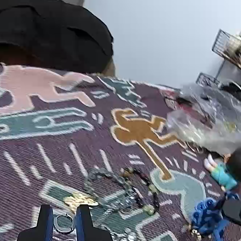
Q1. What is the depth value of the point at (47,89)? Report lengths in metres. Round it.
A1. Around 0.43 m.

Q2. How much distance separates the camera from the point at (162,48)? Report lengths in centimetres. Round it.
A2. Around 113 cm.

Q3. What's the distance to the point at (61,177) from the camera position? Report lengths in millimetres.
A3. Around 255 mm.

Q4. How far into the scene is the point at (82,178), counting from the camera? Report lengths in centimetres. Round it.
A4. Around 27 cm.

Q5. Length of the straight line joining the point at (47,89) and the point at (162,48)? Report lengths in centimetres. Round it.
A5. Around 86 cm.

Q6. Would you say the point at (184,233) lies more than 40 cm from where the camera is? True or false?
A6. False.

